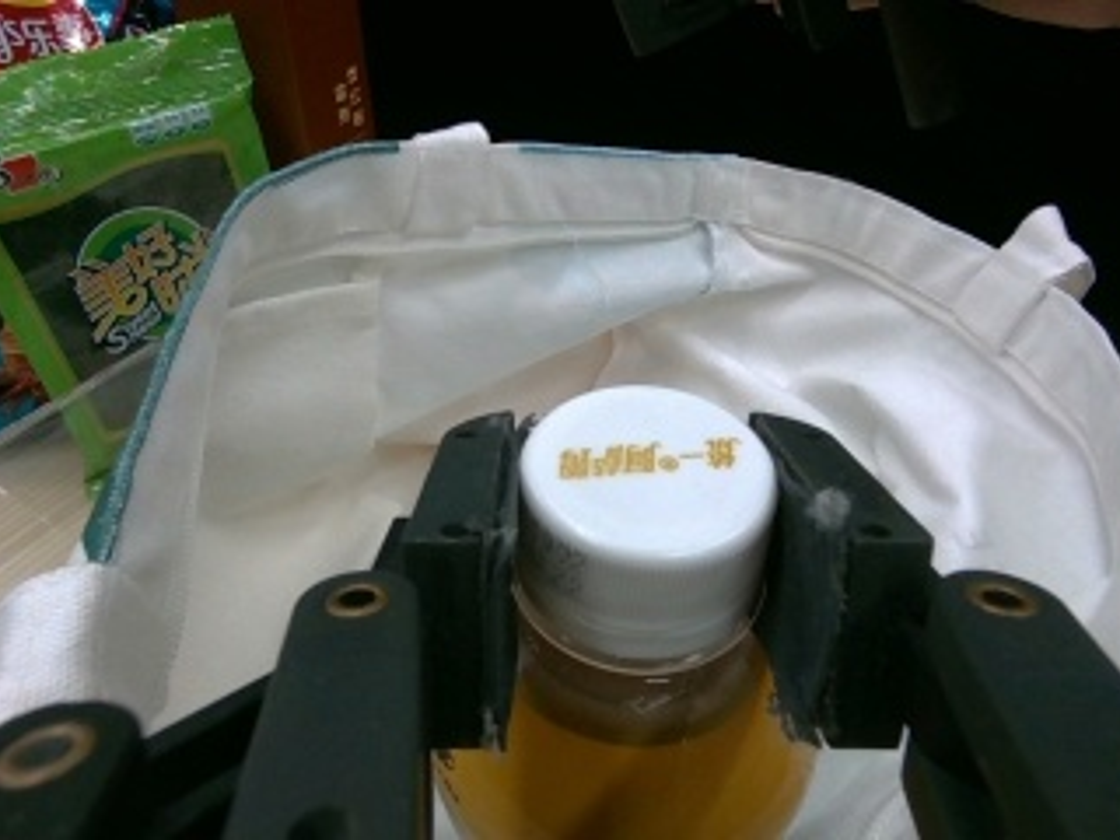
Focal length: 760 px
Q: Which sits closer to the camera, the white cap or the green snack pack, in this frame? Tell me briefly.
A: The white cap is closer.
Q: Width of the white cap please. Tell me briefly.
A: Just about 0.026 m.
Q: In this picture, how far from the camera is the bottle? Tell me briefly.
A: Roughly 0.088 m from the viewpoint.
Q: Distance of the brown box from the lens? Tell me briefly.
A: It's roughly 0.278 m from the lens.
